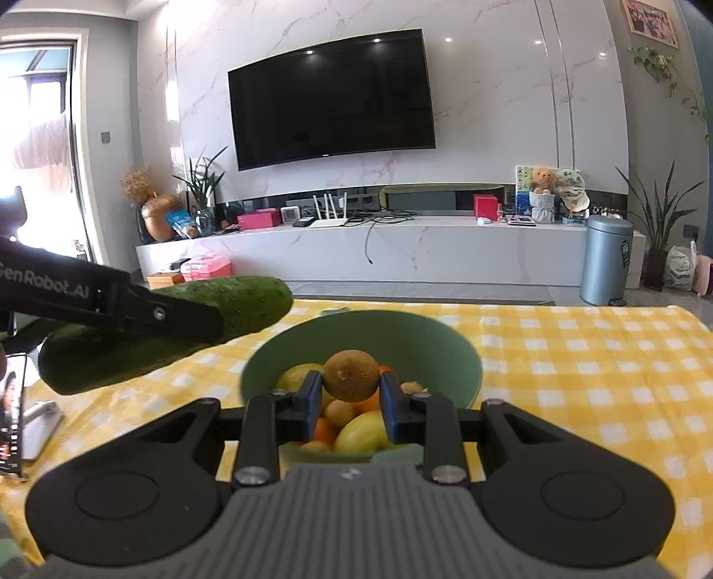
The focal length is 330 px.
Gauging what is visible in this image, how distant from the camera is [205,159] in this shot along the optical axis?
2.05 metres

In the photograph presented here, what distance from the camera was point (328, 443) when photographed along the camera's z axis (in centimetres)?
23.9

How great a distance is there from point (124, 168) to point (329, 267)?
2005mm

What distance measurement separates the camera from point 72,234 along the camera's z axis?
2090 mm

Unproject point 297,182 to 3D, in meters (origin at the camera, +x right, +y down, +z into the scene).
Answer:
(-0.338, -0.728, 1.966)

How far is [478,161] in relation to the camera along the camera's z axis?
161.9 cm

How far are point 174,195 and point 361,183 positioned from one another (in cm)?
143.1

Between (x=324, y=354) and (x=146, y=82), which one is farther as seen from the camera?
(x=146, y=82)

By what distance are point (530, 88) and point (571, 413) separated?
181.4 cm

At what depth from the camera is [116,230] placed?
2.19 m

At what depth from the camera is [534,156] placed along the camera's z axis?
1.51 metres

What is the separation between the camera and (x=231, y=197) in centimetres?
214.2

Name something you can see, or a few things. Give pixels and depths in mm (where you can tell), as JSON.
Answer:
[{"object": "pale yellow-green fruit", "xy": [361, 432], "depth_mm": 219}, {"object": "small round brown fruit", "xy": [351, 375], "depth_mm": 137}, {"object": "small tan round fruit", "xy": [341, 412], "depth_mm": 253}, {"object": "phone", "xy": [11, 414]}, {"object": "yellow checked tablecloth", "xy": [579, 356], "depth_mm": 345}]

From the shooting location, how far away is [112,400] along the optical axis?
347mm

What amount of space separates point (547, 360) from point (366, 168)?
5.527ft

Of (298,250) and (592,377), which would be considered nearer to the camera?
(592,377)

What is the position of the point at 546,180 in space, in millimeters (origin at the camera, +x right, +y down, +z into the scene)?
(1027, -632, 1474)

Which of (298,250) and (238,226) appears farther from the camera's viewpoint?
(238,226)
